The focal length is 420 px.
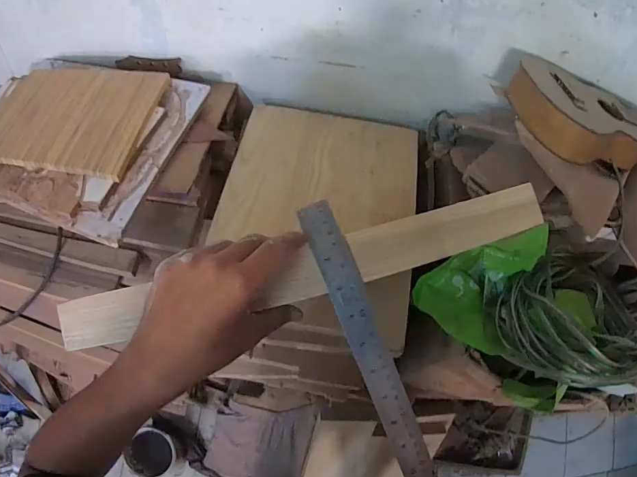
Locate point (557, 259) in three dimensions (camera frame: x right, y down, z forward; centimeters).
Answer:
(42.5, 4.4, 65.6)

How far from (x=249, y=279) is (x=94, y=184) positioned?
0.475 metres

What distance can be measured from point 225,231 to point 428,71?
20.31 inches

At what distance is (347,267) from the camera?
34.6 cm

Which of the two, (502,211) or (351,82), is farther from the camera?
(351,82)

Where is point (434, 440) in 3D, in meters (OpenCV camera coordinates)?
(0.339, 0.582, 1.070)

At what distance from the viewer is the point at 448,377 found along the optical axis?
771mm

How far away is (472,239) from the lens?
0.365 meters

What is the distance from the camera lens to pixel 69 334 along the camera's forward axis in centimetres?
30.4

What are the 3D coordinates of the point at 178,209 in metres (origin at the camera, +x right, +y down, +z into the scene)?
(-0.262, -0.054, 0.755)

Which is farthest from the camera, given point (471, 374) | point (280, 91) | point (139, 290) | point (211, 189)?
point (280, 91)

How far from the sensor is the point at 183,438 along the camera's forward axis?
4.185ft

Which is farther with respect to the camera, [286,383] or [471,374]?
[286,383]

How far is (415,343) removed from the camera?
2.649 feet

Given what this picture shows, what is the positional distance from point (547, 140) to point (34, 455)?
81.2 centimetres

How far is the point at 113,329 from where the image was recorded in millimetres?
317

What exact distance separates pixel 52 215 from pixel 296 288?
51.1 cm

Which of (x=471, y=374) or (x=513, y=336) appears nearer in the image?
(x=513, y=336)

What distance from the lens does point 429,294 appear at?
0.688m

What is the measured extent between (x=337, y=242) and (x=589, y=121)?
513mm

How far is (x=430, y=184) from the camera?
865 millimetres

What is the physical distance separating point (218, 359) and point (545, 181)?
0.702 metres

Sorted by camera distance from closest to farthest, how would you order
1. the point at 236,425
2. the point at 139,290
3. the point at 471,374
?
1. the point at 139,290
2. the point at 471,374
3. the point at 236,425
